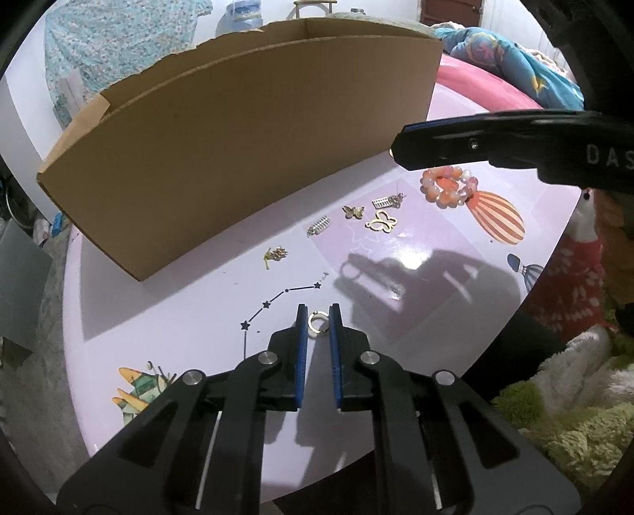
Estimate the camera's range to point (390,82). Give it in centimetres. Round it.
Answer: 14 centimetres.
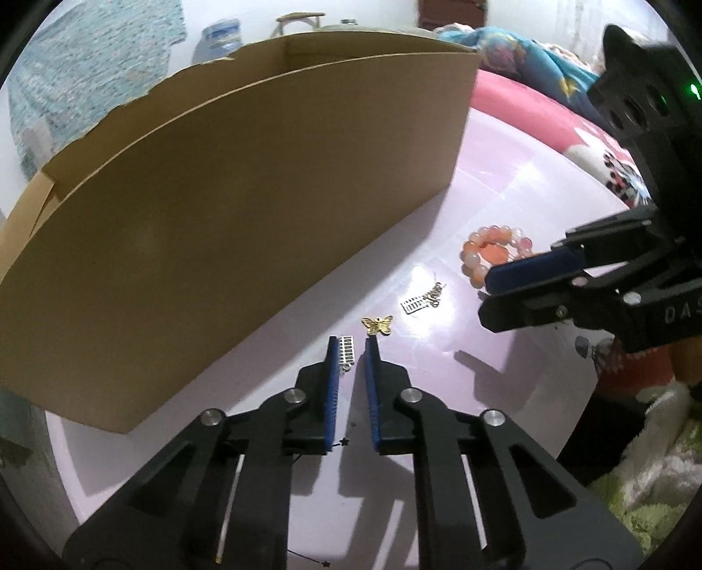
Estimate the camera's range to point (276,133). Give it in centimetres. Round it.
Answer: 7 centimetres.
